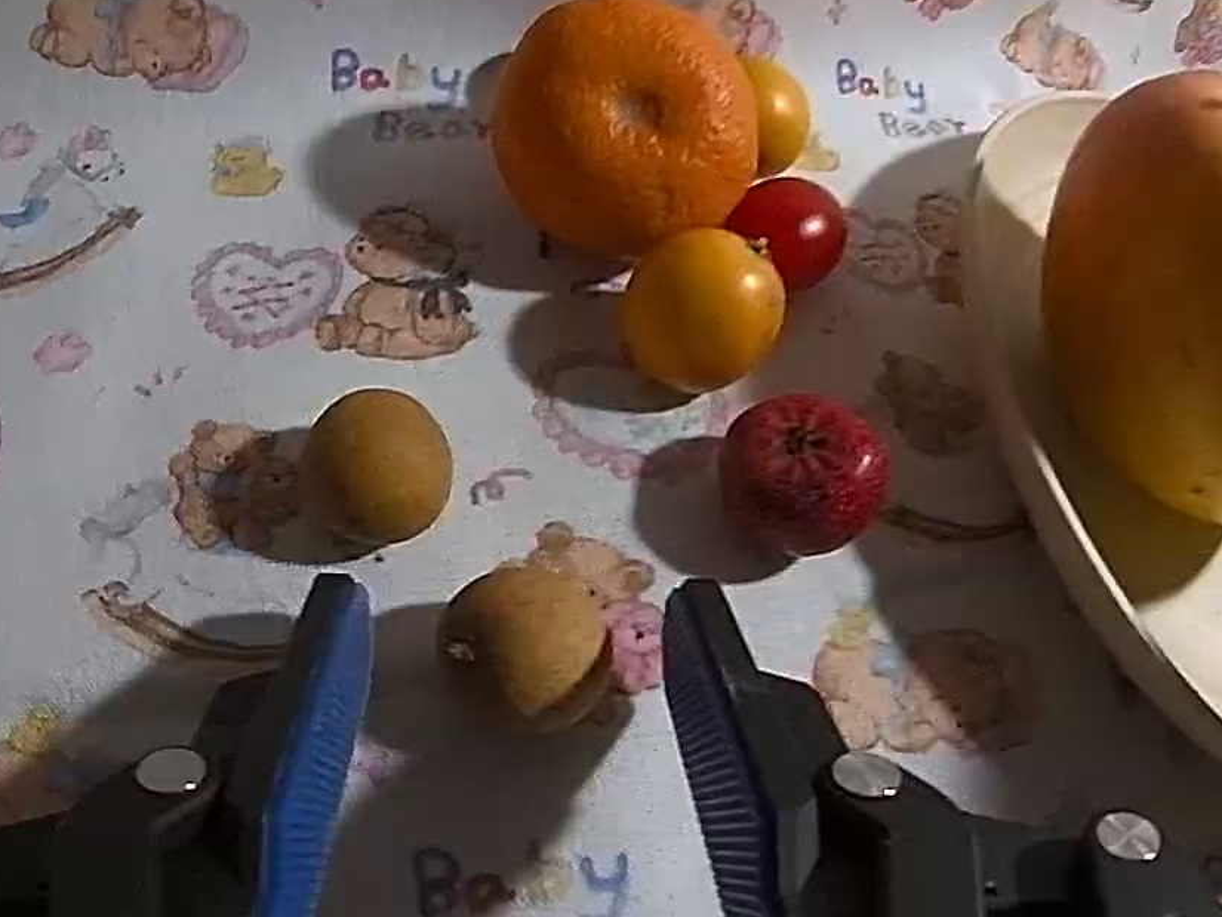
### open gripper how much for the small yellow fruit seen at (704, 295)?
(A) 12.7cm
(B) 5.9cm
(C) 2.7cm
C

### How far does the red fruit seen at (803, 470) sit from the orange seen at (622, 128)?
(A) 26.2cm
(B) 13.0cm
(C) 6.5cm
C

